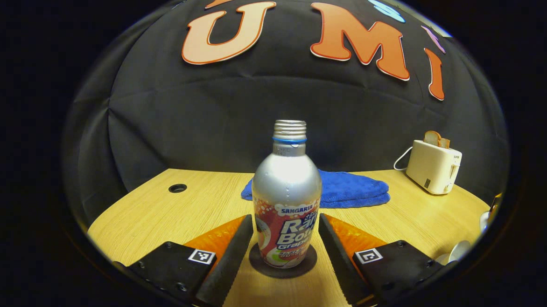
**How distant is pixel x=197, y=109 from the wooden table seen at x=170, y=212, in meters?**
Around 0.290 m.

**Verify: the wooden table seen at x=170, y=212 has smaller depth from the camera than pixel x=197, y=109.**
Yes.

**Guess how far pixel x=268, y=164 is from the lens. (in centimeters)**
Around 10.1 cm.

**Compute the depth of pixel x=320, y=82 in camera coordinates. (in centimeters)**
Around 32.6 cm.

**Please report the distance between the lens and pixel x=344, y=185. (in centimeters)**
Around 28.2 cm.

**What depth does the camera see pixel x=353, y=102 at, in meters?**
Around 0.347 m.

